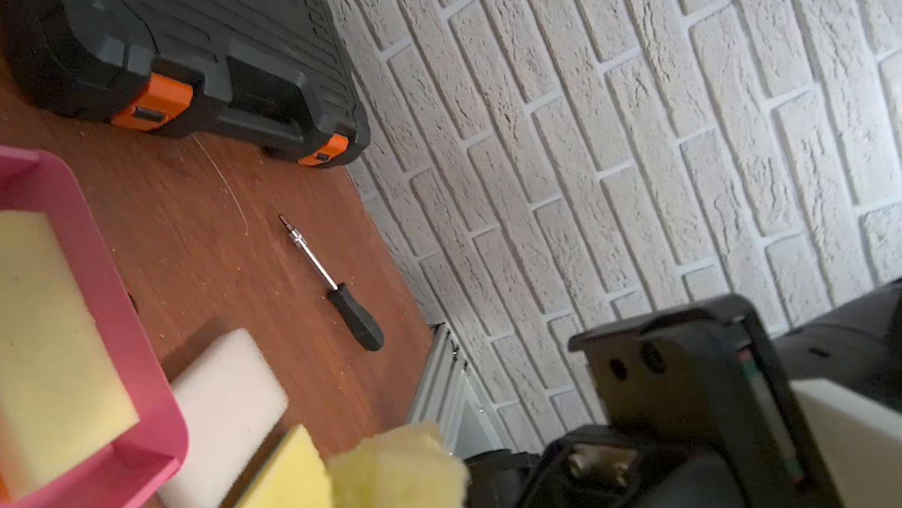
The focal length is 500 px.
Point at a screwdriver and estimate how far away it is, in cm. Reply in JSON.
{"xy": [363, 327], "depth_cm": 54.9}
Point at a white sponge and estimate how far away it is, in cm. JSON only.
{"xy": [229, 392], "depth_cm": 34.8}
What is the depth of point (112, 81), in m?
0.314
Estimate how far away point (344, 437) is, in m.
0.482
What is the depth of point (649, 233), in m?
0.639
